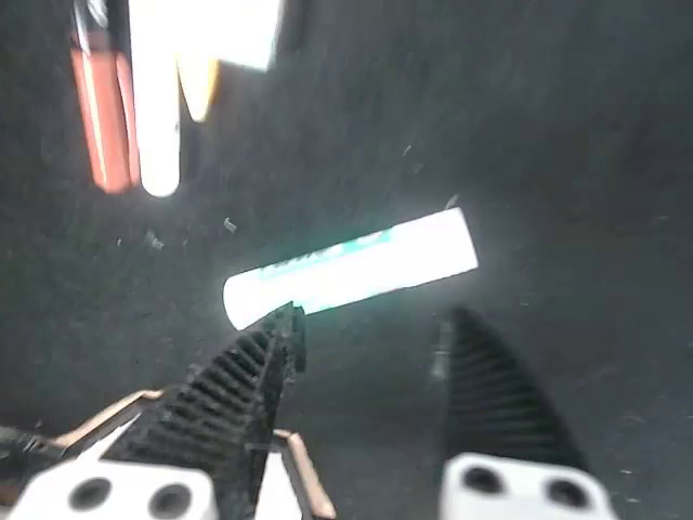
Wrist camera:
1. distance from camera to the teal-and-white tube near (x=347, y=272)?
About 17 centimetres
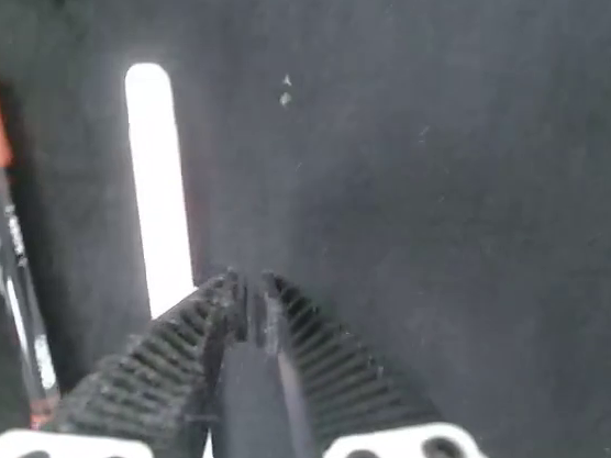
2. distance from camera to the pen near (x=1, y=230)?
About 13 centimetres
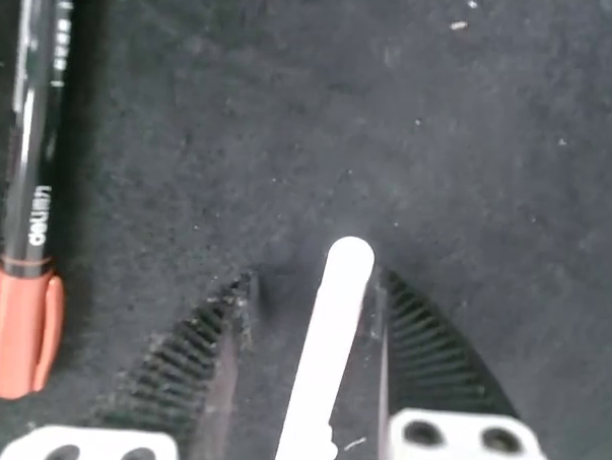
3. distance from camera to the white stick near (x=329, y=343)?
About 13 centimetres
